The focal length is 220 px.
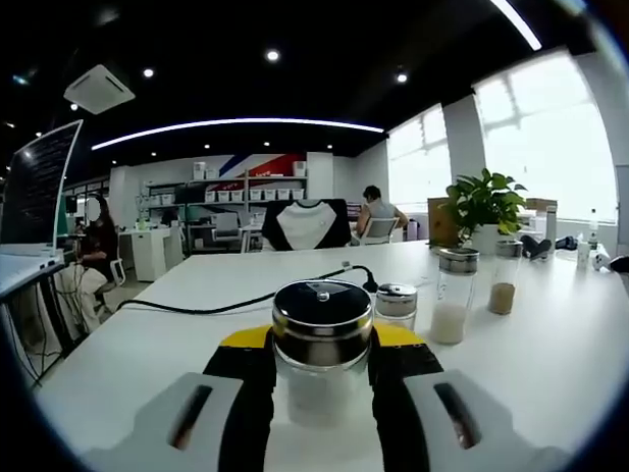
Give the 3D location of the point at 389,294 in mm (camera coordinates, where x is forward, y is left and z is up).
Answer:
(198, -74, -58)

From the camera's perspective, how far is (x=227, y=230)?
400.1 centimetres

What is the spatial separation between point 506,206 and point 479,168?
6.458 ft

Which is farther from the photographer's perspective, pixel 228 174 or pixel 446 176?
pixel 228 174

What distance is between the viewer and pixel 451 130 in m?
2.30

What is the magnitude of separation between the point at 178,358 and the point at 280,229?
3.151 feet

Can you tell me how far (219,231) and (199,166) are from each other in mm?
1758

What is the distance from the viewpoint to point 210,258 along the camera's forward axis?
809mm

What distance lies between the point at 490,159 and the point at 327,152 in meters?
3.94

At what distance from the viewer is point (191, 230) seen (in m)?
4.36

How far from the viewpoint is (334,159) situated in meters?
5.21

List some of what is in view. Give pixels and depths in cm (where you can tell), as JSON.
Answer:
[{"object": "bright windows", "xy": [547, 142]}, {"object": "black-and-white chair", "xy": [303, 224], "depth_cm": 114.4}, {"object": "leafy green potted plant", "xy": [483, 205], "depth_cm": 66.0}, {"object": "black cable", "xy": [222, 311]}]

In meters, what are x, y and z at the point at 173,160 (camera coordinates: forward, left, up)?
(4.333, 3.585, 1.873)

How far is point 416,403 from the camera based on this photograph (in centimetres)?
4.2

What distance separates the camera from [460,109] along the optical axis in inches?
79.71

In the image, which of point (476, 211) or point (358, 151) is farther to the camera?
point (358, 151)

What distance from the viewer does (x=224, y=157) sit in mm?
4746

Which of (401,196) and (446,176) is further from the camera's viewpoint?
(401,196)
